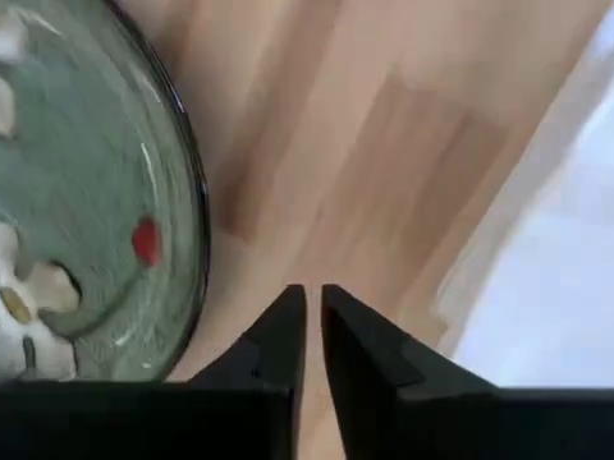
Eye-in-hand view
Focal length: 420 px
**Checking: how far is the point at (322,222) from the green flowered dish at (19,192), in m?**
Roughly 0.147 m.

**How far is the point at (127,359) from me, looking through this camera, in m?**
Roughly 0.192 m.

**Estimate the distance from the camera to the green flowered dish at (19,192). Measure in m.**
Roughly 0.187 m.

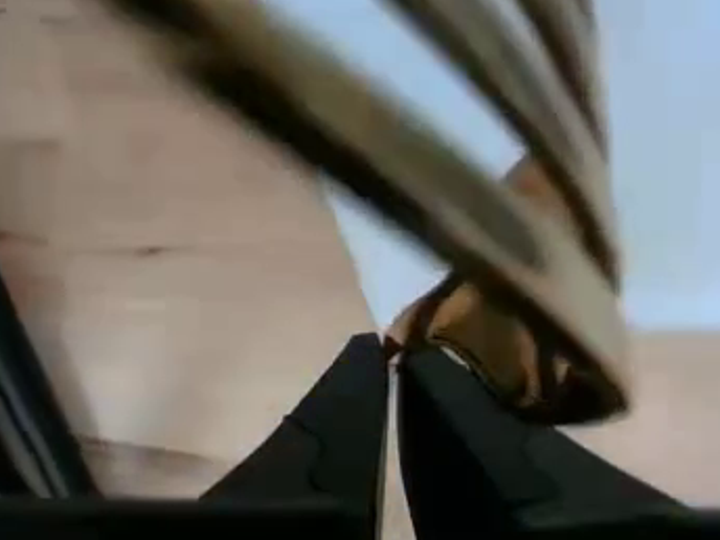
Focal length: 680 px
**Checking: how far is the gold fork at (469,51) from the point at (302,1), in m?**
Roughly 0.052 m.

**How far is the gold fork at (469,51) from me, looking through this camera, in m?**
Roughly 0.197 m.

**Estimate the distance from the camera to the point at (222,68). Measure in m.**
Roughly 0.221 m.

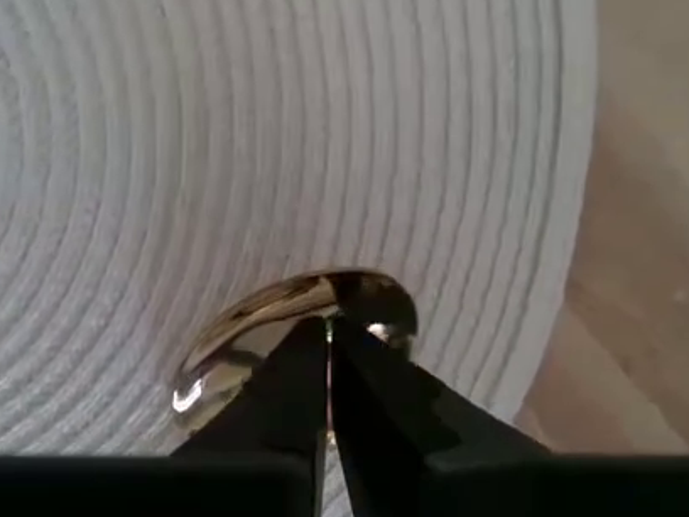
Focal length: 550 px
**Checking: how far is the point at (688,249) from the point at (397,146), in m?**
Roughly 0.082 m.

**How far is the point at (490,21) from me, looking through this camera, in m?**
Roughly 0.129 m.

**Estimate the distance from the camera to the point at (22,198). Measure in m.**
Roughly 0.109 m.

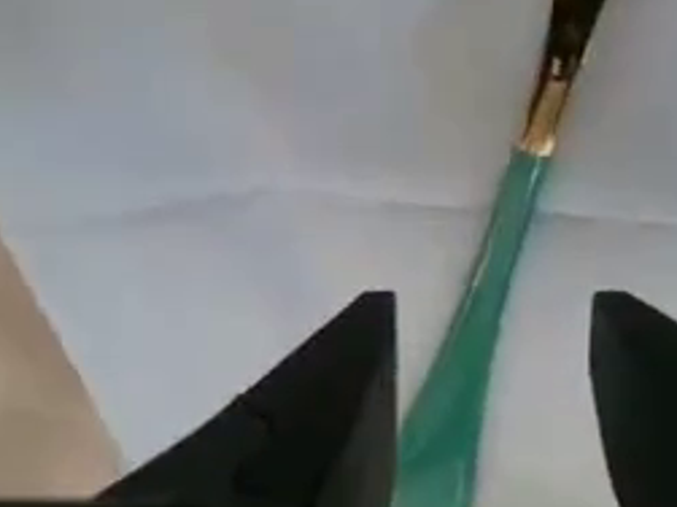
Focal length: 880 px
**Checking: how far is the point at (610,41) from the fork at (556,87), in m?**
Roughly 0.010 m.

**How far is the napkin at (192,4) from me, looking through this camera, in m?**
Roughly 0.134 m.

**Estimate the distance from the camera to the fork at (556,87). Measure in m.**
Roughly 0.124 m.

